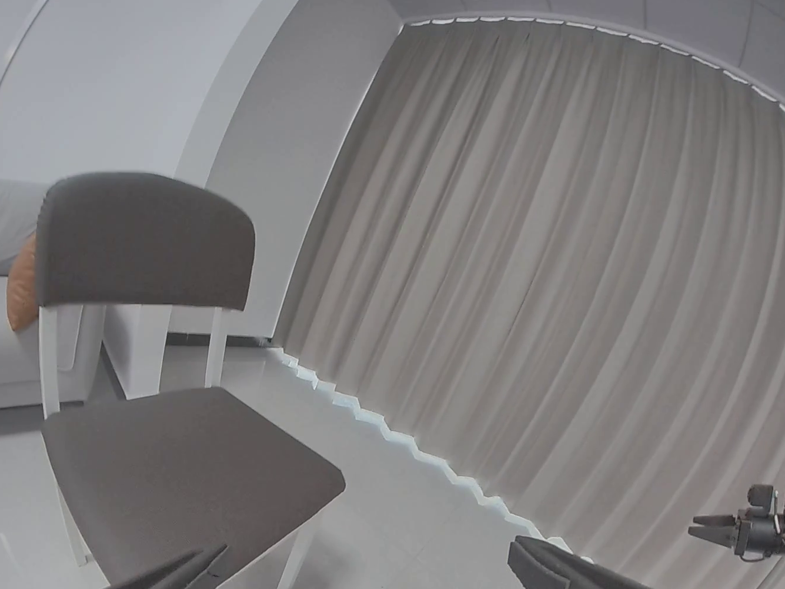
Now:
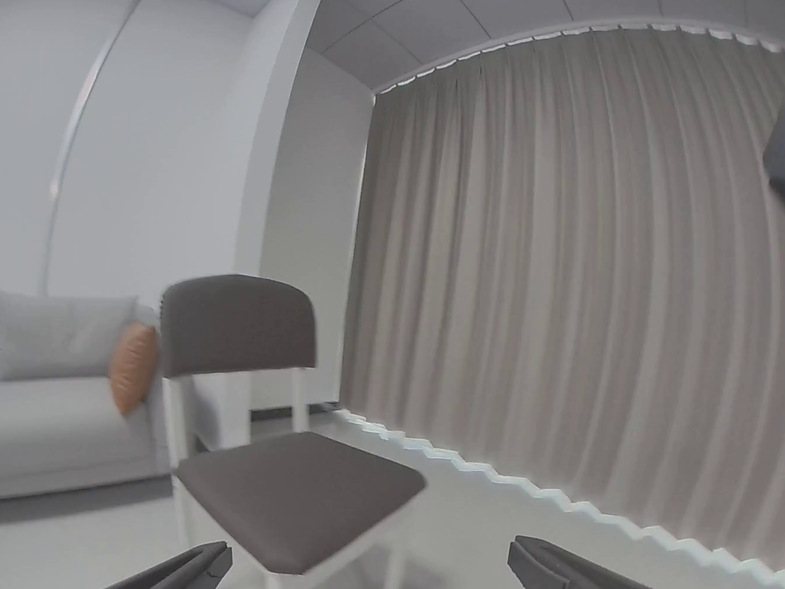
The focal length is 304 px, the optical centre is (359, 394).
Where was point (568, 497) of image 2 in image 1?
[483, 490]
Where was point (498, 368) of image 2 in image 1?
[447, 346]
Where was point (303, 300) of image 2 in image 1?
[245, 227]
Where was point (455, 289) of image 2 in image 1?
[425, 251]
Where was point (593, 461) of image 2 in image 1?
[518, 463]
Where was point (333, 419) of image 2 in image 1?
[266, 357]
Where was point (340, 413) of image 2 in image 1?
[274, 351]
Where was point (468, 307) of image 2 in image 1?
[434, 274]
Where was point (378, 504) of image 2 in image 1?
[279, 516]
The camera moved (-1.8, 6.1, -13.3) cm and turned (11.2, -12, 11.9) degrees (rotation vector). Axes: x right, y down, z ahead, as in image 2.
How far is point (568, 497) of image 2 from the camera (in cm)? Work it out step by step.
Same point in image 1: (483, 490)
Lens distortion: too large to triangulate
Depth ~ 131.2 cm
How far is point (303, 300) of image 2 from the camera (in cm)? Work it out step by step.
Same point in image 1: (245, 227)
Lens distortion: too large to triangulate
Depth ~ 73.5 cm
